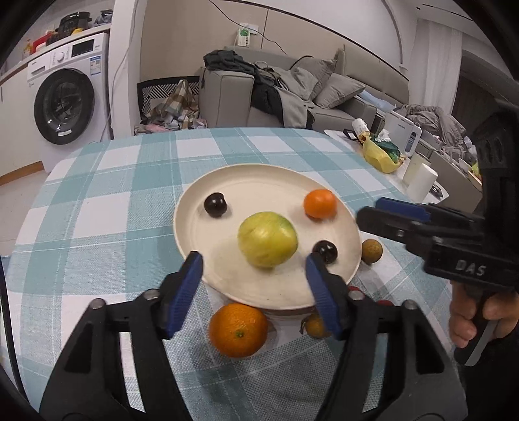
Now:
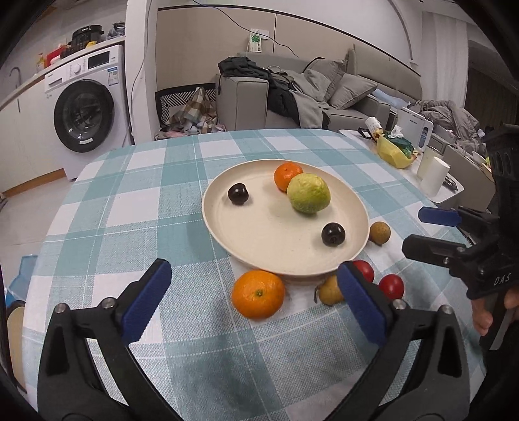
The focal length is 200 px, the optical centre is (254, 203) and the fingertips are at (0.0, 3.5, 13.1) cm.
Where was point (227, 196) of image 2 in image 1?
[203, 207]
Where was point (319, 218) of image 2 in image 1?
[308, 234]
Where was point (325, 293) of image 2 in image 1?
[312, 325]
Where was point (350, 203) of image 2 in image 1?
[340, 216]
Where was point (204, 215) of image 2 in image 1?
[176, 231]
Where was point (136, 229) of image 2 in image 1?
[104, 243]
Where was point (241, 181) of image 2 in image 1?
[219, 190]
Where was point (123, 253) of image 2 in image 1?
[89, 272]
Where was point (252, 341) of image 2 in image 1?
[234, 377]
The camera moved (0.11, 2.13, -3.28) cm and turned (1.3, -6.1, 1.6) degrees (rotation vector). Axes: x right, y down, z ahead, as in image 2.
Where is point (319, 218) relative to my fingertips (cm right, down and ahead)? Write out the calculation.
In image 1: (308, 234)
Lens distortion: small
Without the rotation = (308, 234) rotated by (-1.3, 6.1, -1.6) degrees = (333, 238)
Shift in y = 238 - 218 = 20 px
Pixels from centre = 238 - 203 = 35 px
Depth = (focal length * move down - pixels from centre * move ahead) / shift = (200 * 2.13 - 35 * (-3.28)) / 20 = (426 - (-114.8)) / 20 = 540.8 / 20 = 27.0 cm
Right of the camera ~ 9.2 cm
Down from the camera ~ 2.0 cm
Offset = (right, down, depth) - fingertips = (9.2, 2.0, 27.0) - (0.0, 3.5, 13.1) = (9.2, -1.5, 13.9) cm
Between the fingers? no
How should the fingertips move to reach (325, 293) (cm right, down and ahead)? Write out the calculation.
In image 1: (312, 325)
Lens distortion: too large to triangulate
Estimated depth ~ 16.5 cm
Right of the camera ~ 6.6 cm
Down from the camera ~ 8.4 cm
Offset = (right, down, depth) - fingertips = (6.6, 8.4, 16.5) - (0.0, 3.5, 13.1) = (6.6, 4.9, 3.4) cm
Between the fingers? no
